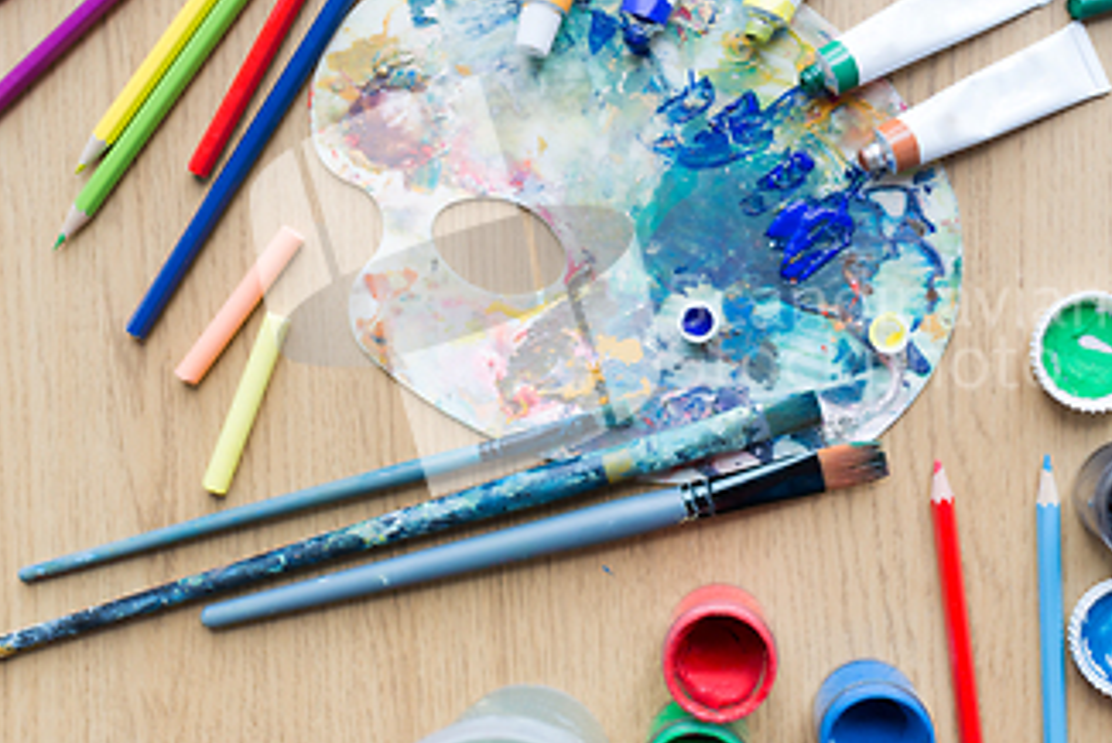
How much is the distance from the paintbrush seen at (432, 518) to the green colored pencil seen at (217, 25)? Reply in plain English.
Best guess: 17.9 cm.
